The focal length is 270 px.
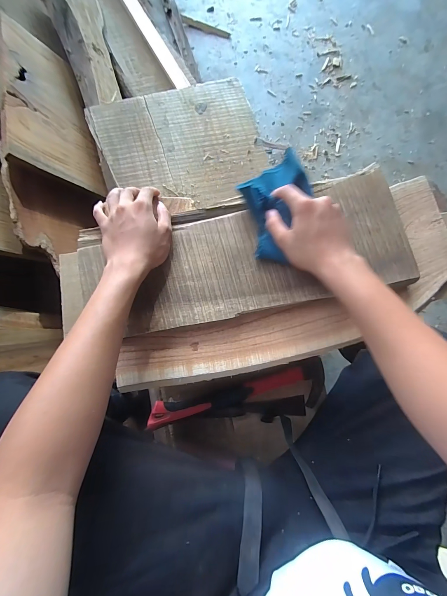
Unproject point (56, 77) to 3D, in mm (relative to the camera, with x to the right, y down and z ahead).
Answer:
(-416, -544, 678)

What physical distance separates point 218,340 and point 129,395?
292 mm

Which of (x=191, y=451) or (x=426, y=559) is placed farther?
(x=191, y=451)

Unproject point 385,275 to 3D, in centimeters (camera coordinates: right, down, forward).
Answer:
(23.7, -3.1, 41.1)

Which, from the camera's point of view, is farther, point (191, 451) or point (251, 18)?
point (251, 18)

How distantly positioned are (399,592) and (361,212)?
1.371 ft

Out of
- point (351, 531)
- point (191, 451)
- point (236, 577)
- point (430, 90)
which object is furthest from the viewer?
point (430, 90)

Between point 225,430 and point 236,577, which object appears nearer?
point 236,577

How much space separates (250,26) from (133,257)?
1.331m

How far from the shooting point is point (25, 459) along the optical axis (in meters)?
0.207

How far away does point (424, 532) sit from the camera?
36.7cm

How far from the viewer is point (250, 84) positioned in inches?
41.58

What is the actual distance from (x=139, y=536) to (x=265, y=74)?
1.388 m

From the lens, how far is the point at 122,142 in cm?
60.5

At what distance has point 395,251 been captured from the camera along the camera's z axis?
16.37 inches

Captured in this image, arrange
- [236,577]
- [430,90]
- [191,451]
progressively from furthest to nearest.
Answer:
[430,90], [191,451], [236,577]

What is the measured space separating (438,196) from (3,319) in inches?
52.41

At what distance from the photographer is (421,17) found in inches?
46.51

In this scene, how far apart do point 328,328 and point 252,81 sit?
1082 mm

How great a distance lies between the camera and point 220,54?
1092 millimetres

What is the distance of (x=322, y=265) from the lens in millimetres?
332

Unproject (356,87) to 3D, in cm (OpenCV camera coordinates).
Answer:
(50.9, -80.3, 108.7)

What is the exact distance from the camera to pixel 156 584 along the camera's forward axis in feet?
0.918
